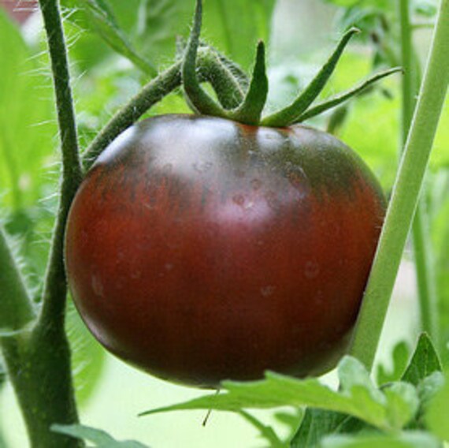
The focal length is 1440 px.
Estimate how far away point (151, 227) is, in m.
0.34
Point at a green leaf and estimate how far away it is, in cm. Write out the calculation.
Pixel: (303, 394)
Endpoints: (142, 413), (395, 404)
Span in pixels = sqrt((395 - 142)**2 + (413 - 404)**2) = 253 px
True span ~ 5.3 cm
Distance = focal length * true span / span in pixels = 1440 * 5.3 / 253 = 30.2 cm
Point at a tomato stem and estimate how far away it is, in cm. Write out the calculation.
Pixel: (160, 91)
Endpoints: (83, 157), (226, 64)
Span in pixels = sqrt((226 - 83)**2 + (157 - 64)**2) = 171 px
True span ~ 4.4 cm
Distance = focal length * true span / span in pixels = 1440 * 4.4 / 171 = 37.1 cm
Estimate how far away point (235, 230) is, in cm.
33.8
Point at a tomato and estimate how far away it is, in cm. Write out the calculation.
Pixel: (224, 248)
Endpoints: (65, 255), (377, 238)
Span in pixels = sqrt((377 - 65)**2 + (255 - 238)**2) = 312 px
True span ~ 7.5 cm
Distance = focal length * true span / span in pixels = 1440 * 7.5 / 312 = 34.6 cm
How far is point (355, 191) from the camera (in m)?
0.35
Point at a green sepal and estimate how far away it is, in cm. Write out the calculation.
Pixel: (344, 95)
Endpoints: (293, 122), (400, 67)
Span in pixels = sqrt((400 - 293)**2 + (122 - 67)**2) = 120 px
True span ~ 3.0 cm
Distance = focal length * true span / span in pixels = 1440 * 3.0 / 120 = 36.0 cm
